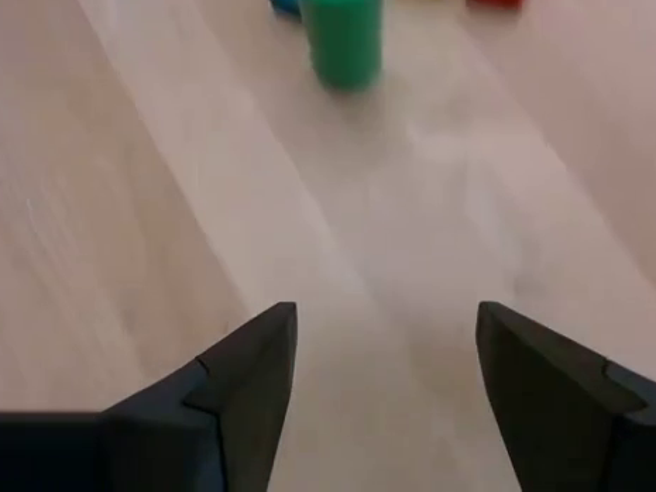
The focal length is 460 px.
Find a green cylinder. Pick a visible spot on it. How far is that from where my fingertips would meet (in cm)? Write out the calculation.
Where the fingertips would meet: at (390, 318), depth: about 10.9 cm
Green cylinder: at (342, 30), depth: about 15.5 cm
Forward = object depth - fingertip depth = 15.5 - 10.9 = 4.6 cm
Right of the fingertips: about -1.2 cm
Down from the fingertips: about -9.0 cm
Total distance = sqrt(forward^2 + right^2 + down^2) = sqrt(4.6^2 + (-1.2)^2 + (-9.0)^2) = 10.2 cm
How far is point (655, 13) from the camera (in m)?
0.192
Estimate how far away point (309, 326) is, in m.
0.180
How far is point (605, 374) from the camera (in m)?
0.068
